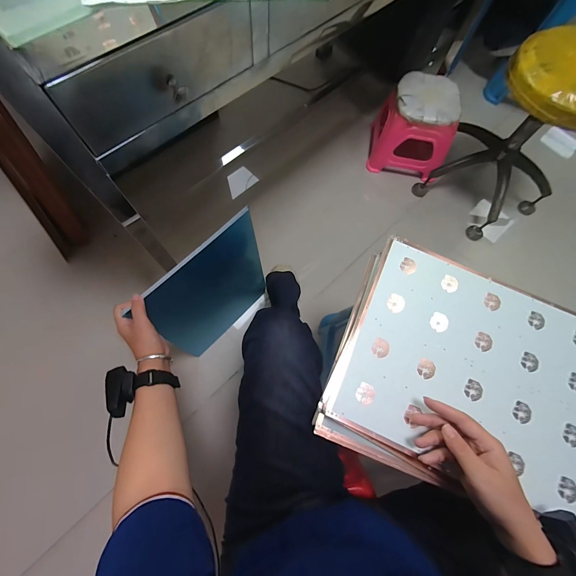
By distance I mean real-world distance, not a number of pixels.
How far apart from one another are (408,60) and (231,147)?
72.9cm

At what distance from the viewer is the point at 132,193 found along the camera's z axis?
3.413 ft

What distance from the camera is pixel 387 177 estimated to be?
1091 millimetres

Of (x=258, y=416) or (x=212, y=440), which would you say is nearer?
(x=258, y=416)

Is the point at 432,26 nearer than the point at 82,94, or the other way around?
the point at 82,94

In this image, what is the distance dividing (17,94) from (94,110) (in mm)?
63

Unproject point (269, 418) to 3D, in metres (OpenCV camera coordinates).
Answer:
(-0.027, 0.194, 0.417)

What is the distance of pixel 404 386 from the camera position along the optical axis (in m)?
0.387

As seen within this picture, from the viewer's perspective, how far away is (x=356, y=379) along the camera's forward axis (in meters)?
0.385

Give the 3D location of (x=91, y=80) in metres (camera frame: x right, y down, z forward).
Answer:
(-0.196, -0.207, 0.280)

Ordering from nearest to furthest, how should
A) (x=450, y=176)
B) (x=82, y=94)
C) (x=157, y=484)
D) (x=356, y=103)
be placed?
(x=82, y=94), (x=157, y=484), (x=450, y=176), (x=356, y=103)

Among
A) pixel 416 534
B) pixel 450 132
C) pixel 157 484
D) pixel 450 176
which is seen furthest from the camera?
pixel 450 176

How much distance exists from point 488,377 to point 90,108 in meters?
0.591

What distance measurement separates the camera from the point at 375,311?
41.8 cm

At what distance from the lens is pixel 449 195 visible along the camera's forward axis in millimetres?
1055

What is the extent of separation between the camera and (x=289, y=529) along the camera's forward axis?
389 millimetres

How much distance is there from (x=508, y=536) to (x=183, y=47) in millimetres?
636

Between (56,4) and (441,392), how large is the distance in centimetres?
57.5

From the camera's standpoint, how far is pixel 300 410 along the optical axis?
42.1 centimetres

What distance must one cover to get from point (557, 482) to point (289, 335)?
39.1cm

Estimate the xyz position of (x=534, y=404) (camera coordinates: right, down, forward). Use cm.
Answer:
(34.1, 16.1, 38.6)

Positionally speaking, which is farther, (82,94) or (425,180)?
(425,180)

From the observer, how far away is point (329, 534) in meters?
0.369
